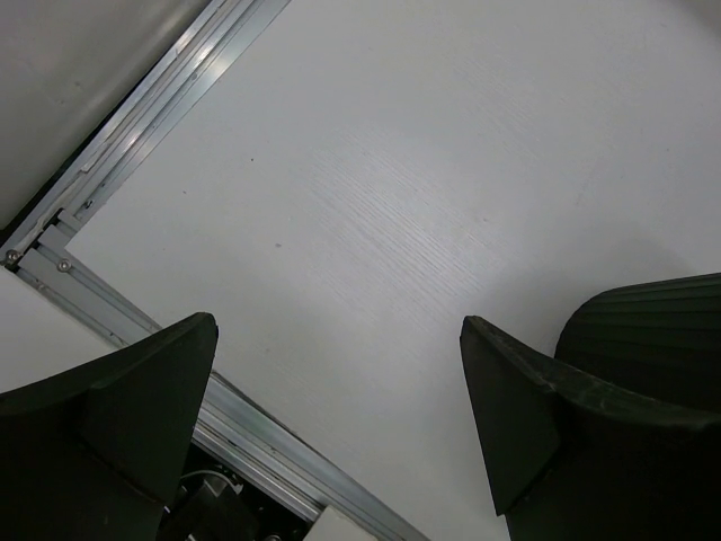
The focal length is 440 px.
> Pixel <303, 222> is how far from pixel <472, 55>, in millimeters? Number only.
259
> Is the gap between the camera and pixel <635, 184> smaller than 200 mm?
No
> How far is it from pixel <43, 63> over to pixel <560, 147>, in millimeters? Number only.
503
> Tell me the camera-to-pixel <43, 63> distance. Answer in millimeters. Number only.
368
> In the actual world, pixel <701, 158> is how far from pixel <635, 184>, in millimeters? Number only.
90
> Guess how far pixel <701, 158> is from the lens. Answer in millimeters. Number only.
502
